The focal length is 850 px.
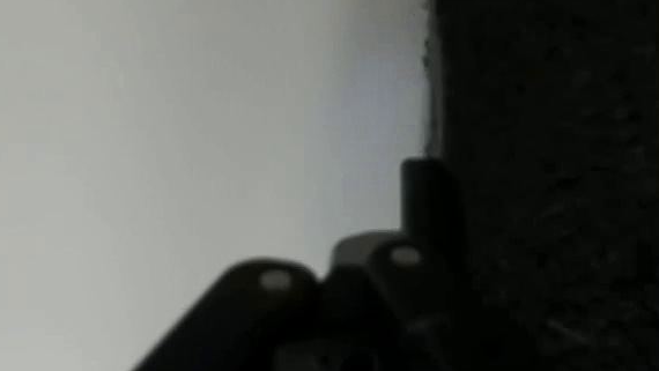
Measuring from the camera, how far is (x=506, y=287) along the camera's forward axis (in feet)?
0.484

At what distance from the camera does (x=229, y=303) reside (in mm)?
115

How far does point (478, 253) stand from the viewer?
149mm

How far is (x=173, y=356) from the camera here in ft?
0.346

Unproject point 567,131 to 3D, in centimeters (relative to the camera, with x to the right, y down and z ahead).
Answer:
(4.4, -1.0, 15.3)

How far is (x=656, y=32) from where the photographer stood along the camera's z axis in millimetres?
156

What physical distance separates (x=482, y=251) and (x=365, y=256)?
30 mm

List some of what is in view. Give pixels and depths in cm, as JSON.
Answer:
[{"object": "black eraser", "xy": [553, 36], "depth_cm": 15.7}]

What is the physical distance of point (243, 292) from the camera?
0.116 meters

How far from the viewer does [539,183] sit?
0.151 meters

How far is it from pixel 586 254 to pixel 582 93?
30 mm

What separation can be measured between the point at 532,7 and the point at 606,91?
0.071ft

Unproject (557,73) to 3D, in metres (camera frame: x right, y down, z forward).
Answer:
(0.043, -0.021, 0.155)

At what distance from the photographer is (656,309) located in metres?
0.144
